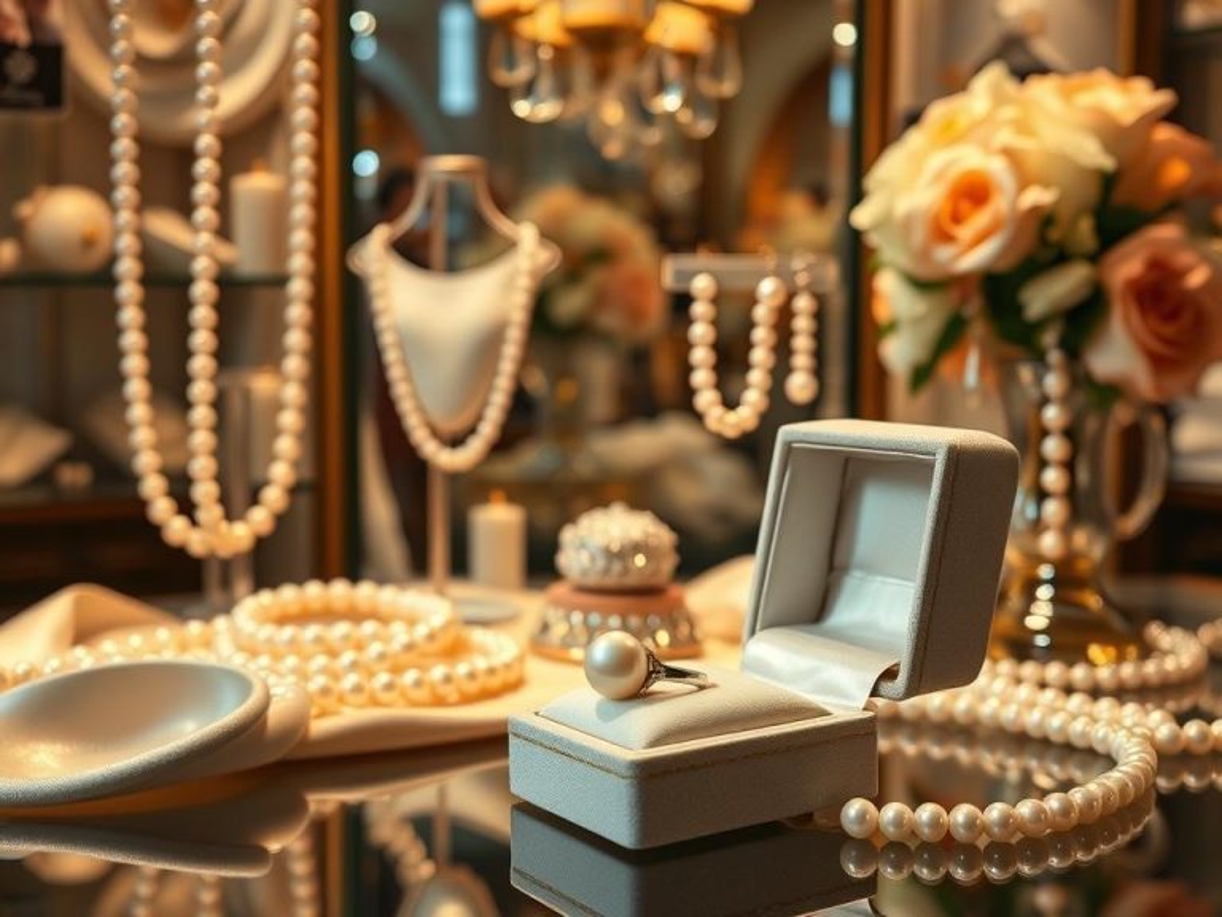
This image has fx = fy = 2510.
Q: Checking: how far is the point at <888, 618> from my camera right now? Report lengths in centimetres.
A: 42.8cm or so.
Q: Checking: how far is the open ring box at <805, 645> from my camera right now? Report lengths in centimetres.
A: 42.2cm or so.
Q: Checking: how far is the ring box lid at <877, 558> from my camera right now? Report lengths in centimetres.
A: 43.2cm or so.
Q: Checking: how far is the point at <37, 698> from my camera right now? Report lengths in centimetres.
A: 41.1cm or so.
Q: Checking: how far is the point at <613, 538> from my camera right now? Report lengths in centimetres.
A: 49.2cm or so.
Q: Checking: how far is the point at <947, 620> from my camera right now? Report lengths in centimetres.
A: 40.3cm or so.
